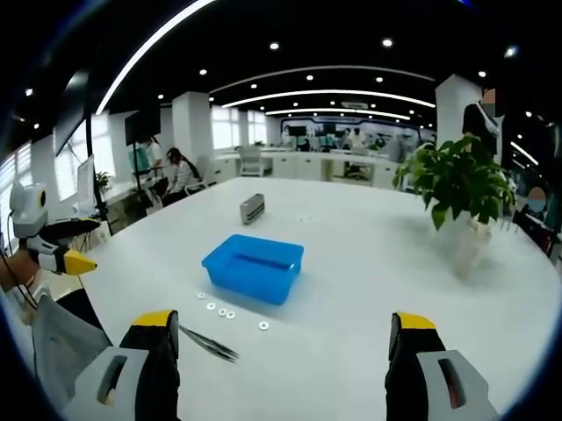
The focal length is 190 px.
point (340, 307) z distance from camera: 28.1 cm
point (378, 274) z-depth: 34.5 cm
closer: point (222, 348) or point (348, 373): Point (348, 373)
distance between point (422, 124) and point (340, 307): 656.6 cm
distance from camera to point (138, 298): 27.8 cm
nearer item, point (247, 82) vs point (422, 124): Point (247, 82)
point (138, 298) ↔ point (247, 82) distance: 463.3 cm
